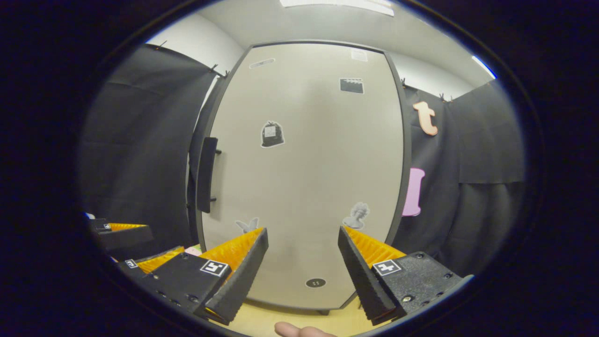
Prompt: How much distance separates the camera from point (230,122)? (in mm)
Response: 262 mm.

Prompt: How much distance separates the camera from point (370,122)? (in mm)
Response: 212 mm.

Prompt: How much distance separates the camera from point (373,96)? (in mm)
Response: 212 mm.

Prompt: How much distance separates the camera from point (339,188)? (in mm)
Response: 217 mm.

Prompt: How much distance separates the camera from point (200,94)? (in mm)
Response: 901 mm.

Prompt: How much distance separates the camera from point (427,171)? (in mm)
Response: 627 mm.

